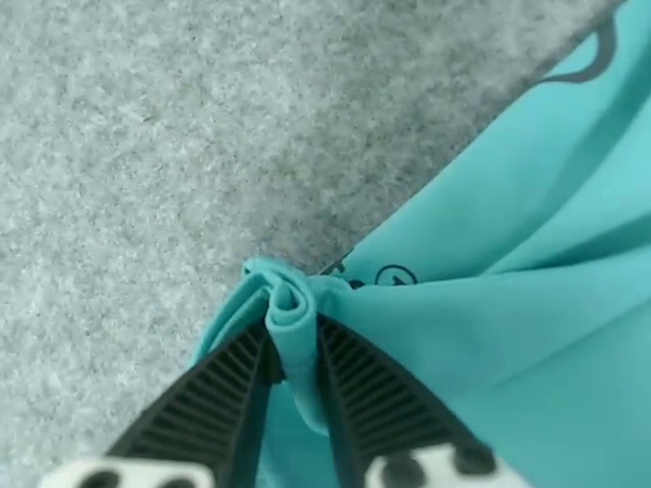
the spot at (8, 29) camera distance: 172 mm.
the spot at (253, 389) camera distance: 101 mm.
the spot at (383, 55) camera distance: 132 mm.
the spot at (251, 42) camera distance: 144 mm.
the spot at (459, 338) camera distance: 119 mm.
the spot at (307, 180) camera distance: 140 mm.
